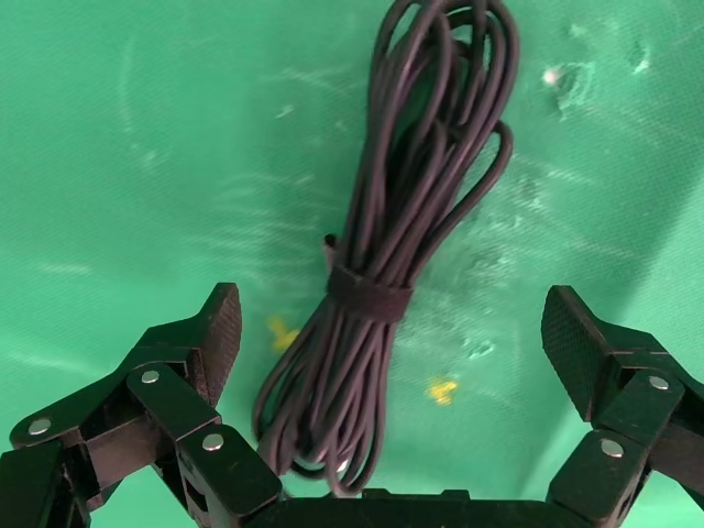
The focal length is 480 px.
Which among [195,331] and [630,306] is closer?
[195,331]

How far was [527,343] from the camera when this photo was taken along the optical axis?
0.173 meters

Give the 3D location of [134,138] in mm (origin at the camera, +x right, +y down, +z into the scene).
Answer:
(-72, -42, 162)

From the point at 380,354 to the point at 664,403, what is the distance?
8.5cm

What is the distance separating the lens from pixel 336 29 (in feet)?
0.477

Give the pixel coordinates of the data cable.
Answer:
(394, 253)

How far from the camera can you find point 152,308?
0.599 feet

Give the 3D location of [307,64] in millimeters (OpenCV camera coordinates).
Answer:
(-14, -62, 149)

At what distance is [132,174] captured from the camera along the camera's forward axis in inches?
6.53

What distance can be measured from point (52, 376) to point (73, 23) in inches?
5.27

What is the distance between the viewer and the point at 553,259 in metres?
0.162

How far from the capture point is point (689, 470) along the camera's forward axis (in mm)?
100

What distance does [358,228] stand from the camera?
0.483 feet

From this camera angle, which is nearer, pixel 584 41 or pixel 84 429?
pixel 84 429

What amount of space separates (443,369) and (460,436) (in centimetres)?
3.2

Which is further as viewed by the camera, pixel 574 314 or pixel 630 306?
pixel 630 306

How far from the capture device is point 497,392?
0.594ft

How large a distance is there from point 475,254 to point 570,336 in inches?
1.67
